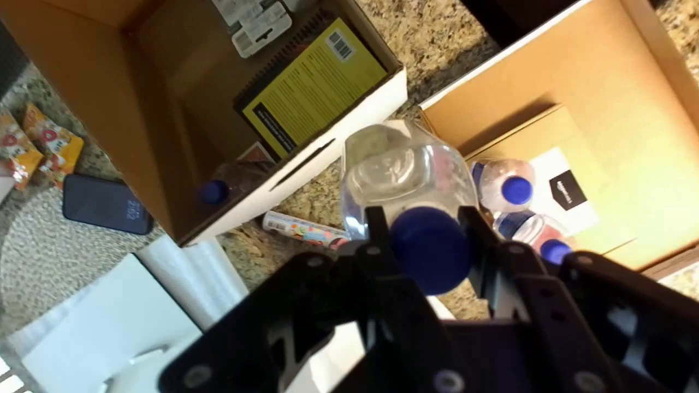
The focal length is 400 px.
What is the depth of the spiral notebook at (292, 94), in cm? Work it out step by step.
Real size ~ 21.4 cm
Edge pixels: (253, 128), (358, 38)
Apparent size = sqrt((358 - 253)**2 + (128 - 38)**2) = 138 px
Distance = focal length * real size / apparent size = 400 * 21.4 / 138 = 62.0 cm
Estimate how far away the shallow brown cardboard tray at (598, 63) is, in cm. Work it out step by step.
Real size ~ 39.6 cm
Edge pixels: (522, 39), (665, 258)
Apparent size = sqrt((665 - 522)**2 + (258 - 39)**2) = 262 px
Distance = focal length * real size / apparent size = 400 * 39.6 / 262 = 60.5 cm
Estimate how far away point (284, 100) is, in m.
0.624
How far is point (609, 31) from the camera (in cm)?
57.7
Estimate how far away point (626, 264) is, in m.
0.619
